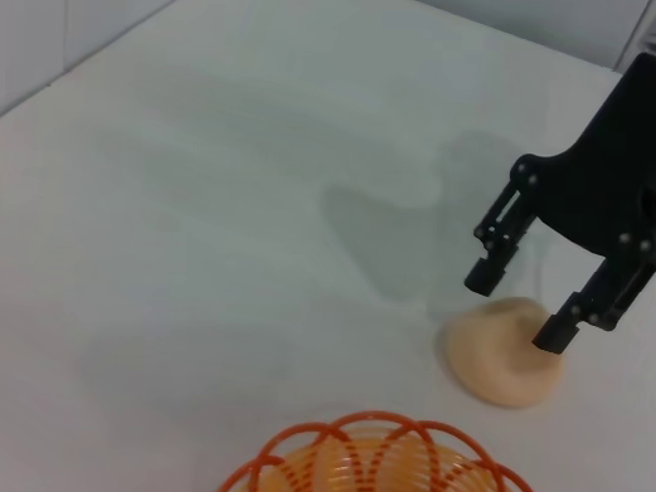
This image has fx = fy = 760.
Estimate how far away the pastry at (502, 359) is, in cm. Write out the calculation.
True span: about 5.6 cm
Endpoints: (482, 306), (522, 408)
Span in pixels = sqrt((522 - 482)^2 + (408 - 306)^2) = 110 px
Distance = focal length * true span / span in pixels = 760 * 5.6 / 110 = 38.7 cm
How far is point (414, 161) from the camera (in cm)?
56.8
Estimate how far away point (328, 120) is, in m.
0.585
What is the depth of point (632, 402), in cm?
43.0
